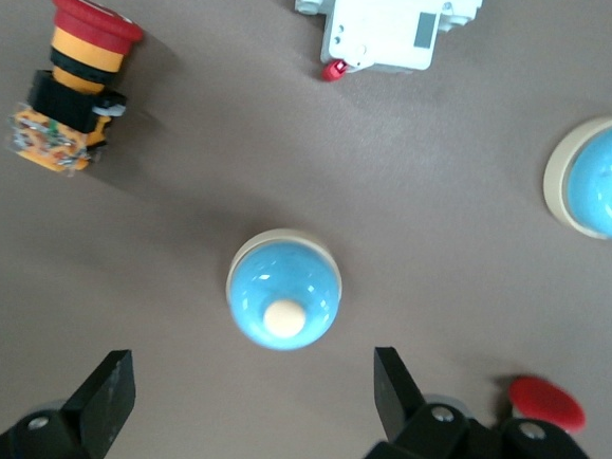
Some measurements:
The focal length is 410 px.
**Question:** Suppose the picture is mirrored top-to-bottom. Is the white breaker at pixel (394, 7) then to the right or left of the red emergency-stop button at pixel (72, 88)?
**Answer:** right

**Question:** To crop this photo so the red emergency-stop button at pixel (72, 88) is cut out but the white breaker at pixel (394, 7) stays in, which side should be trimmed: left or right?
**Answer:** left

